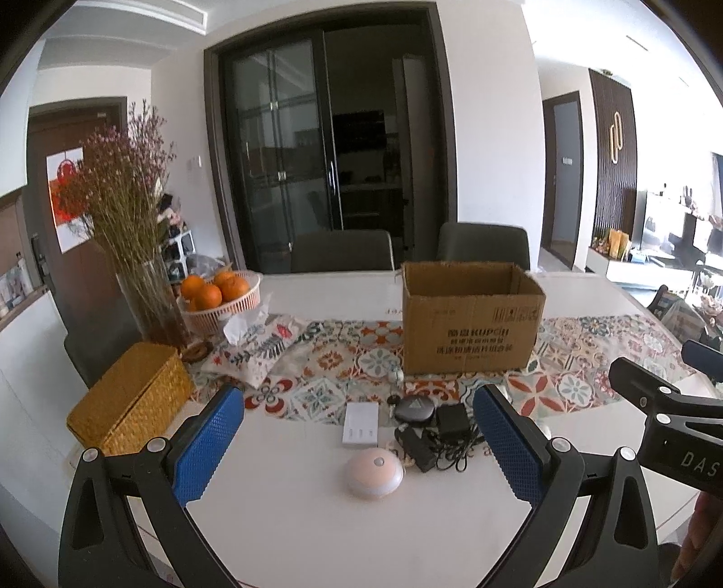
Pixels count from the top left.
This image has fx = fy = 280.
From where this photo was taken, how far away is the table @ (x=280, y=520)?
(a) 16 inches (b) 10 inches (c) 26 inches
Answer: (b) 10 inches
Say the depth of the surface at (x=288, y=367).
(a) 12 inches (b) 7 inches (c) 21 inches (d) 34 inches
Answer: (c) 21 inches
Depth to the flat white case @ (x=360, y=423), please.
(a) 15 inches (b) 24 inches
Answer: (a) 15 inches
